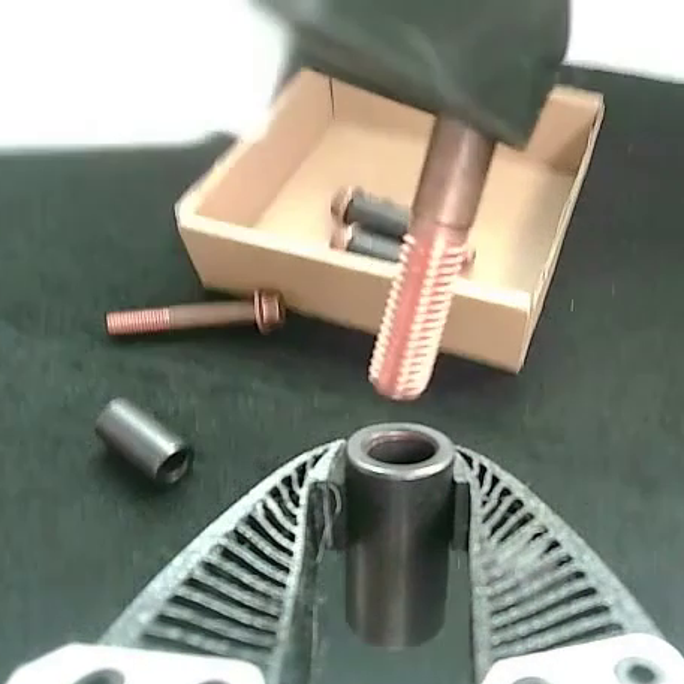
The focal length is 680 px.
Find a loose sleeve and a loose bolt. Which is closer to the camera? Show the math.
Loose sleeve: pixel (142, 443), depth ≈ 25.0 cm
Loose bolt: pixel (187, 318), depth ≈ 30.1 cm
Comparison: 25.0 < 30.1
Closer: loose sleeve
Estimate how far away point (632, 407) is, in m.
0.285
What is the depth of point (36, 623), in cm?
22.7
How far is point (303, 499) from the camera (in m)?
0.110
